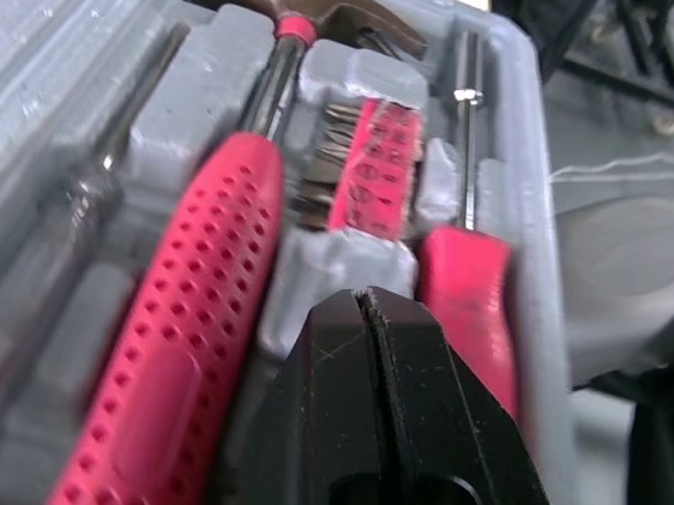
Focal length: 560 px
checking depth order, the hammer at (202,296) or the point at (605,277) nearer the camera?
the hammer at (202,296)
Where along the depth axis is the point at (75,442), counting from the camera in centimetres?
8.6 centimetres
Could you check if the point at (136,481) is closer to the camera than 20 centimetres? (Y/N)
Y
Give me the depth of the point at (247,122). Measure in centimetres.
13.4 centimetres
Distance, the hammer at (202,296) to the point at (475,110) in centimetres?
10.7 centimetres
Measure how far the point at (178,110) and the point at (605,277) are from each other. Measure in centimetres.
25.1 centimetres
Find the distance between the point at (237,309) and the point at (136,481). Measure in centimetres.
3.5 centimetres
